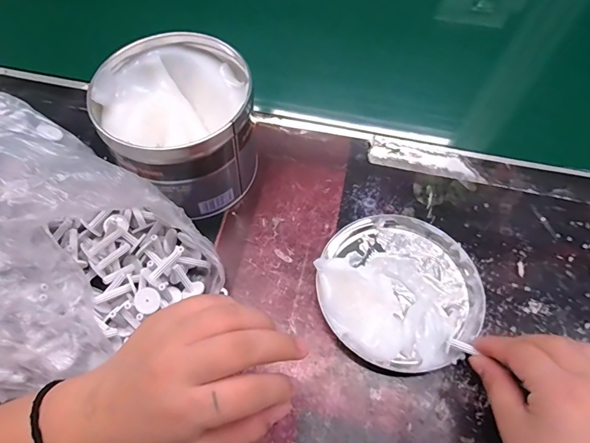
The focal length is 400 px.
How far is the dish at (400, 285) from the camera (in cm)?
32.1
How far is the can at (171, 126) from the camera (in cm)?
35.4
